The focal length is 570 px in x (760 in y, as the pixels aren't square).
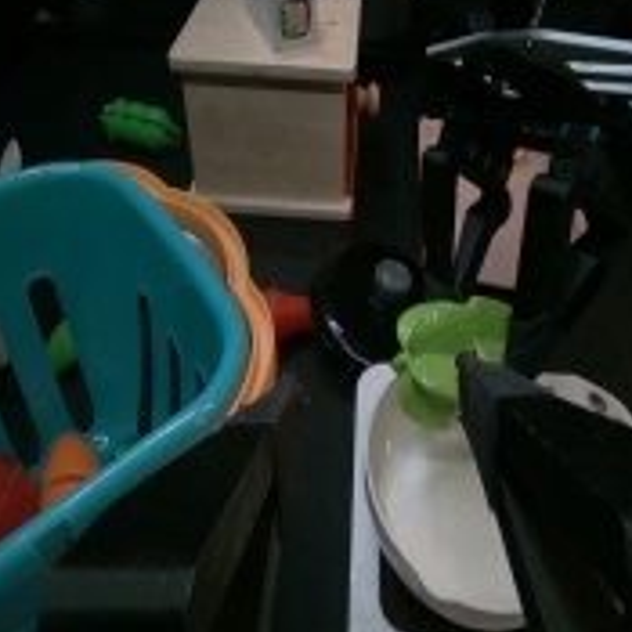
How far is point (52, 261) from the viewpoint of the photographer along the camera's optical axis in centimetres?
31.2

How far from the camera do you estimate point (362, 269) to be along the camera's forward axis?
42.4 centimetres

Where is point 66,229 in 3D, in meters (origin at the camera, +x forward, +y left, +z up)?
(0.309, 0.130, 0.034)

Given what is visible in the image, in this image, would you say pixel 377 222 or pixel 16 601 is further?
pixel 377 222

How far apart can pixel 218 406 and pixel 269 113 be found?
310 millimetres

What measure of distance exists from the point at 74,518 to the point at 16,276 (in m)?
0.164

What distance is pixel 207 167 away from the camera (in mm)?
513

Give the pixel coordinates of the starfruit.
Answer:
(453, 348)

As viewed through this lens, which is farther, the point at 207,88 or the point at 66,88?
the point at 66,88

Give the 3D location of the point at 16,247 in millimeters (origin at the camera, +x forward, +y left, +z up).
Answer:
(301, 151, 26)

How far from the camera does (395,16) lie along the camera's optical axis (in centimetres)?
71.6

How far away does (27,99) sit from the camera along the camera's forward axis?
0.696m

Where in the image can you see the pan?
(453, 543)

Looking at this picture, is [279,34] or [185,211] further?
[279,34]

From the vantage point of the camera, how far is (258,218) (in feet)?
1.705

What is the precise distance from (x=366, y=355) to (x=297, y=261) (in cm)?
13.0

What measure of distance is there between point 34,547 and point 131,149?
49.2cm

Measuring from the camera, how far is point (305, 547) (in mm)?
312

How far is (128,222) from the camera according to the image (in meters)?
0.294
